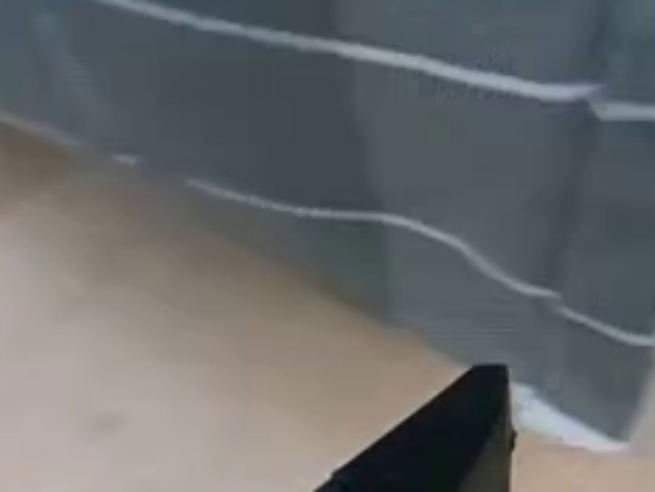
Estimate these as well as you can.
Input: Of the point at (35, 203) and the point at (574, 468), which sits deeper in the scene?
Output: the point at (35, 203)
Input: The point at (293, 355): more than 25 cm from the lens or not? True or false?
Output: false
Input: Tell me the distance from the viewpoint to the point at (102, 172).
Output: 16.9 cm
